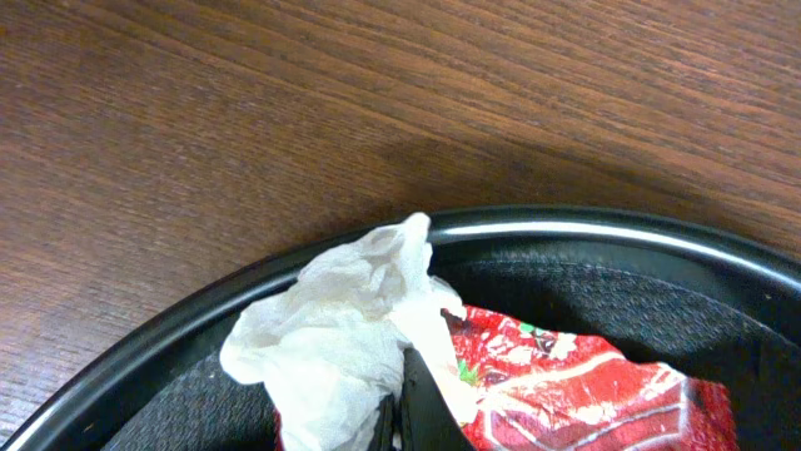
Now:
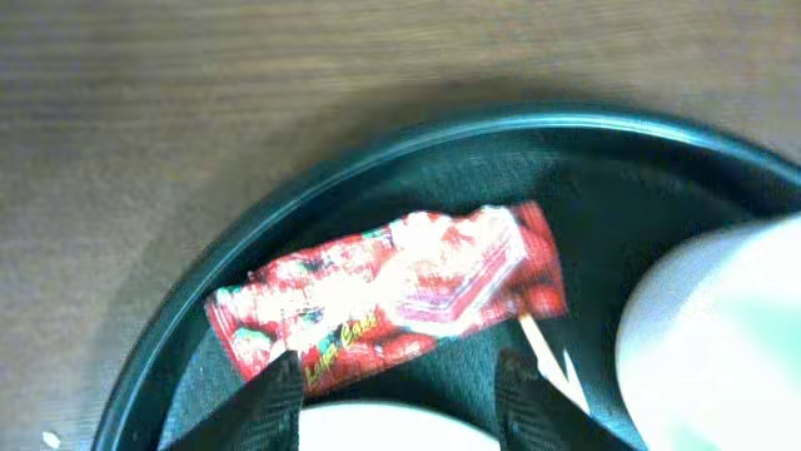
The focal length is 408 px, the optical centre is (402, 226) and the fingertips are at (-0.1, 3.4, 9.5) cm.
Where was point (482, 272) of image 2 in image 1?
[618, 432]
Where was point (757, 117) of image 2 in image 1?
out of view
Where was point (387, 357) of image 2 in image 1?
out of view
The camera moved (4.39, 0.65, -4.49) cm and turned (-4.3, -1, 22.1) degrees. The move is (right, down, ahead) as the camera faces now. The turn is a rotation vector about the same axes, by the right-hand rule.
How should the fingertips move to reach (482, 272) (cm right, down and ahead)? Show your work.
In image 1: (618, 432)
Lens distortion: small
Corrected for the turn = (618, 432) rotated by (4.3, 1, -22.1) degrees = (676, 303)
Shift in x = 676 - 482 = 194 px
Pixels from centre = 676 - 402 = 274 px
Depth = (focal length * move right - pixels from centre * move ahead) / shift = (408 * 4.39 - 274 * (-4.49)) / 194 = (1791.12 - (-1230.26)) / 194 = 3021.38 / 194 = 15.6 cm
Right of the camera = (x - centre x) * depth / focal length = (482 - 402) * 15.6 / 408 = 3.1 cm
Down from the camera = (y - centre y) * depth / focal length = (272 - 226) * 15.6 / 408 = 1.8 cm
Offset = (right, down, depth) - fingertips = (3.1, 1.8, 15.6) - (-0.1, 3.4, 9.5) = (3.2, -1.6, 6.1) cm
Would closing now pinch that exact spot? no
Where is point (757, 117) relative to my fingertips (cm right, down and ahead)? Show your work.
In image 1: out of view, so can't triangulate
Estimated depth ≈ 17.2 cm
Right of the camera ≈ 15.2 cm
Down from the camera ≈ -4.7 cm
Offset = (right, down, depth) - fingertips = (15.2, -4.7, 17.2) - (-0.1, 3.4, 9.5) = (15.3, -8.1, 7.7) cm
Would closing now pinch that exact spot? no
